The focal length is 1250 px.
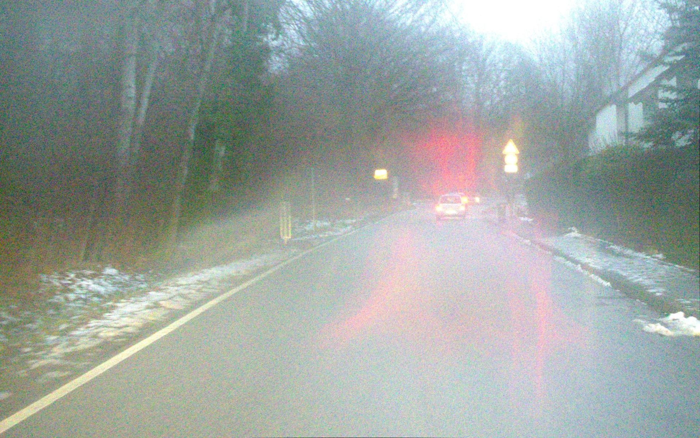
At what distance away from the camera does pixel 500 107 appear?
214 feet

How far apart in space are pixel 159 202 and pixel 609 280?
11373 millimetres

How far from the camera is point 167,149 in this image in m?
32.7

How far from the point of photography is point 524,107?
6509cm

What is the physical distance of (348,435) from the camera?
7.92m

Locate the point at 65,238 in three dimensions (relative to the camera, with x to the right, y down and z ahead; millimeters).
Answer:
(-5268, 442, 23300)

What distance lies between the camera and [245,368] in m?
10.8

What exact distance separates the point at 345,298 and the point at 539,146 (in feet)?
160

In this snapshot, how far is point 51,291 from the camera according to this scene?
20.9 metres

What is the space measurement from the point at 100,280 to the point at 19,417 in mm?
15441

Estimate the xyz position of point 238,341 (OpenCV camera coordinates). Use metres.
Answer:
(-1.12, 1.28, 12.77)

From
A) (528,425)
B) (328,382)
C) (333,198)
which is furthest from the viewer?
(333,198)

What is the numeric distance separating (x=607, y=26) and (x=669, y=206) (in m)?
46.0

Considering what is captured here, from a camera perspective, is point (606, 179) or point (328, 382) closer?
point (328, 382)

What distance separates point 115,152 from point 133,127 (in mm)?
1985

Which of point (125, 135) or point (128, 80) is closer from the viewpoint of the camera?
point (125, 135)

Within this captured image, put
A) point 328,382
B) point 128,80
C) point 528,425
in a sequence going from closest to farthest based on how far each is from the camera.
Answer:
point 528,425
point 328,382
point 128,80

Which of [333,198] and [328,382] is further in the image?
[333,198]

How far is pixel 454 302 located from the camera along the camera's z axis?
17467 millimetres

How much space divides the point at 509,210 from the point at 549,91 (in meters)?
6.47

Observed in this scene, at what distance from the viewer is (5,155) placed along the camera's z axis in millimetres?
19827

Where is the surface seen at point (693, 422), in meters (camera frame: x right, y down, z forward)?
(2.34, 1.40, 8.44)

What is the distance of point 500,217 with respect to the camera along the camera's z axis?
2589 inches
